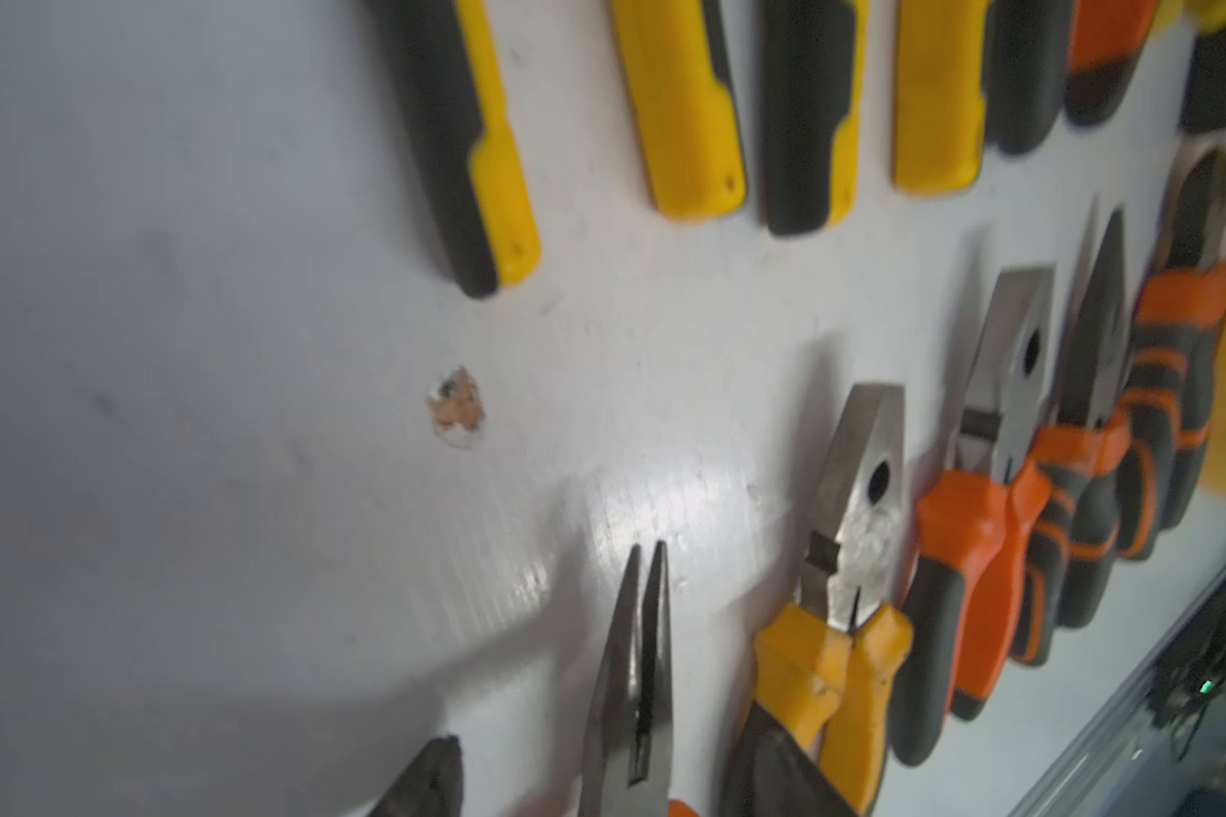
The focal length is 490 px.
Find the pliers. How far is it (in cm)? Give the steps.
Location: (980, 510)
Opposite edges: (917, 764), (1041, 268)
Span in pixels = √((1041 - 917)² + (764 - 268)²) = 511 px
Actual span ≈ 16.4 cm
Depth = focal length × actual span / span in pixels = 490 × 16.4 / 511 = 15.7 cm
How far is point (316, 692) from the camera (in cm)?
8.8
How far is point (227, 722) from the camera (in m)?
0.082
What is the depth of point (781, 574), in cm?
14.1
